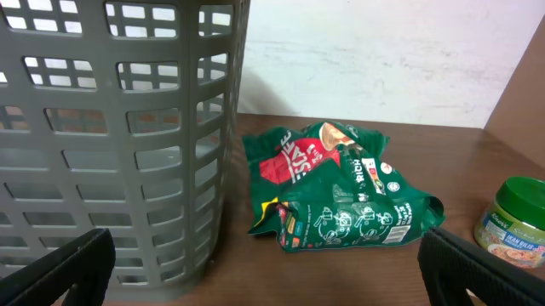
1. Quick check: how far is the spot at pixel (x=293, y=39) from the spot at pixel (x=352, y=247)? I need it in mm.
413mm
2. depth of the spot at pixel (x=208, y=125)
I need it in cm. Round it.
16cm
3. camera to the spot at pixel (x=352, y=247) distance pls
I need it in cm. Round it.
32cm
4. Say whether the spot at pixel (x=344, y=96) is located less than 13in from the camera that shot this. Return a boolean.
False
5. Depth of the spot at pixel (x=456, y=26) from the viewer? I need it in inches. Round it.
21in
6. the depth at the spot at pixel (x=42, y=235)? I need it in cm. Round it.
17cm
